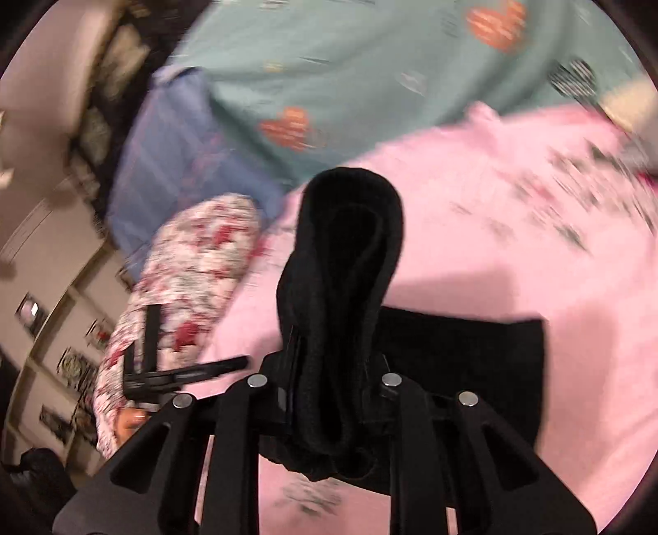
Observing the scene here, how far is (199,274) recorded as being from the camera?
57.7 cm

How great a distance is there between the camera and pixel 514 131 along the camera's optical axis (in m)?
0.29

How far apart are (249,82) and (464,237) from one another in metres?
0.60

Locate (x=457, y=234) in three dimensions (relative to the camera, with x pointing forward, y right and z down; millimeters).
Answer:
(317, 183, -46)

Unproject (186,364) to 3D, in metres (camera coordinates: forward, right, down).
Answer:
(0.479, -0.315, 0.217)

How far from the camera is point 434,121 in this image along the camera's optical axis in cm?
44.3

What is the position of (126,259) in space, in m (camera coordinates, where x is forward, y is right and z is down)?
(1.253, -1.281, -0.050)

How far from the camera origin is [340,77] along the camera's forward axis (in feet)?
1.45

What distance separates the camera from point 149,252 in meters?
1.22

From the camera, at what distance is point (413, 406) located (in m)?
0.07

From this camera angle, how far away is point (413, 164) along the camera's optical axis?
0.47m

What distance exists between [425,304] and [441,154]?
319 millimetres

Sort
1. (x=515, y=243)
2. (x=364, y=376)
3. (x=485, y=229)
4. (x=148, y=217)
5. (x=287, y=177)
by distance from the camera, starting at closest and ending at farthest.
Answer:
(x=364, y=376) → (x=515, y=243) → (x=485, y=229) → (x=287, y=177) → (x=148, y=217)

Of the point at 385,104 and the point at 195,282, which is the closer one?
the point at 385,104

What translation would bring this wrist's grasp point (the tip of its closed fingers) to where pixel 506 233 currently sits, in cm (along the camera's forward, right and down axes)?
(13.5, 23.0, -8.0)

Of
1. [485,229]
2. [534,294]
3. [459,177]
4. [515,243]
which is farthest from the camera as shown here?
[459,177]

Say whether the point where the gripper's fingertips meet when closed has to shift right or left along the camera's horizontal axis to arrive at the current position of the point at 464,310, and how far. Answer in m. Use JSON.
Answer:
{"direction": "right", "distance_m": 0.150}

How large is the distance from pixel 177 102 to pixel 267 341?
733mm

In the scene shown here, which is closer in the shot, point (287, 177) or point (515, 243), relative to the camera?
point (515, 243)

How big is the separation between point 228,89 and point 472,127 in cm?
59.2

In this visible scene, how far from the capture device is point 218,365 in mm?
255

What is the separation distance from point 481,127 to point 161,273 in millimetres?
902

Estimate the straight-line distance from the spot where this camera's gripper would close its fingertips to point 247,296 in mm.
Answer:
473

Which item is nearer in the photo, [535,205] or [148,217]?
[535,205]

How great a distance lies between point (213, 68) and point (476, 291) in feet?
2.47

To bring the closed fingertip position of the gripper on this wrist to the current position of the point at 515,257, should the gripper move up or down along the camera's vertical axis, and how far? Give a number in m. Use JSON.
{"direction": "up", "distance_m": 0.049}

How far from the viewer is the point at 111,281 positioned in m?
1.86
